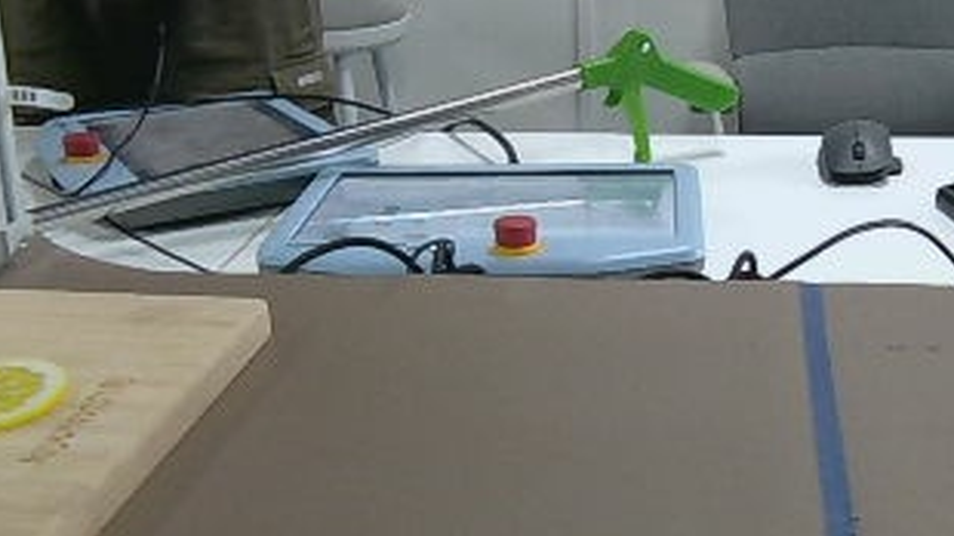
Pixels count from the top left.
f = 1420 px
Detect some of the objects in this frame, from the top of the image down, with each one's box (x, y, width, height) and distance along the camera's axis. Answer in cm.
green grabber tool: [31, 31, 708, 194], 120.6 cm
black computer mouse: [819, 120, 83, 65], 121.1 cm
red button: [492, 213, 47, 40], 92.0 cm

